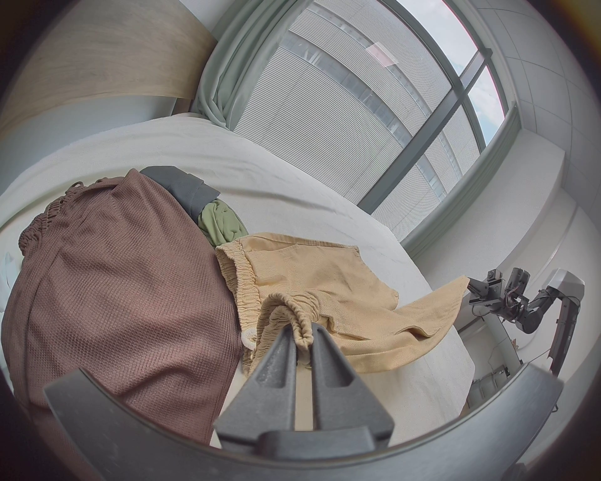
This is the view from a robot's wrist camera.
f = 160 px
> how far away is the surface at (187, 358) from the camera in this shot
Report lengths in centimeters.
9.9 cm.
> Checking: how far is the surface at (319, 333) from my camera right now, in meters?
0.070 m.
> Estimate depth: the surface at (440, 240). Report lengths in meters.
1.631 m.
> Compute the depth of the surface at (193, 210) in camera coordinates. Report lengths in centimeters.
20.6 cm.
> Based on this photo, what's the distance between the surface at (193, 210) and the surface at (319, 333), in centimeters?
22.9 cm.
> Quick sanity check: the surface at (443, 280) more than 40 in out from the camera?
Yes.
